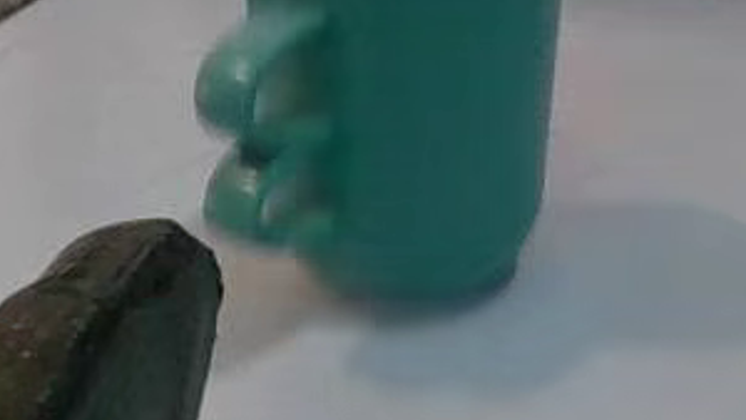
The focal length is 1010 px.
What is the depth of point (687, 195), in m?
0.346
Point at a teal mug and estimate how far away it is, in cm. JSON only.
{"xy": [381, 85], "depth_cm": 22.8}
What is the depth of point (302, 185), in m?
0.236
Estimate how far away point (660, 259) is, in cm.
30.6
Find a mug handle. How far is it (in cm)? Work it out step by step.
Pixel: (274, 36)
Endpoints: (207, 125), (292, 8)
Size in the image = √((292 − 207)² + (125 − 8)²) = 145 px
Physical size ≈ 3.3 cm
Depth = focal length × physical size ÷ size in the image = 1010 × 3.3 ÷ 145 = 23.0 cm
